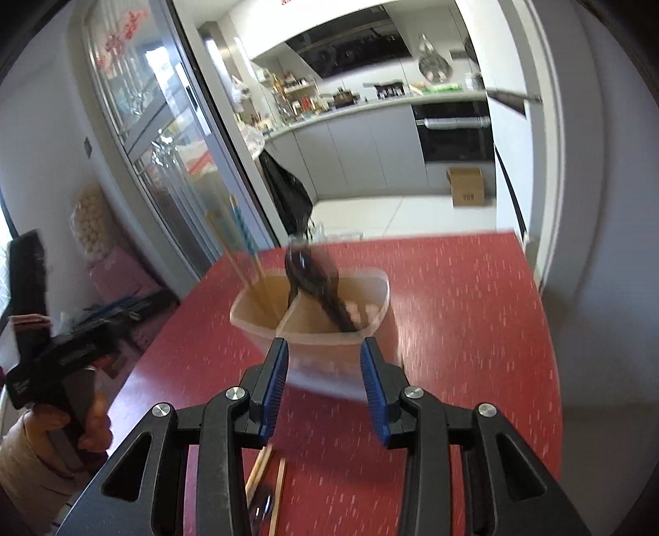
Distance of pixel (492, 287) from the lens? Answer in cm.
30 cm
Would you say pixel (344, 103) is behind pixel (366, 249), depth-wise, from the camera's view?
yes
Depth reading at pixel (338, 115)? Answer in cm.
158 cm
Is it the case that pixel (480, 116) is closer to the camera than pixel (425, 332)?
no
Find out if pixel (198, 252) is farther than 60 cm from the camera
yes
